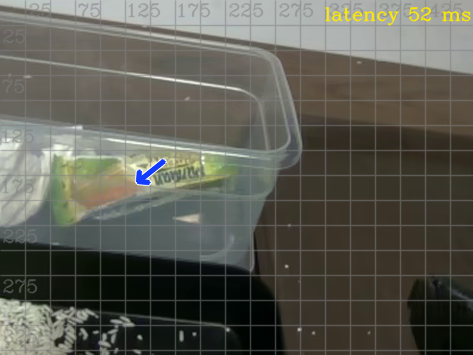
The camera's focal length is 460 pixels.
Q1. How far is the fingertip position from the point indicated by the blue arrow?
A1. 0.154 meters

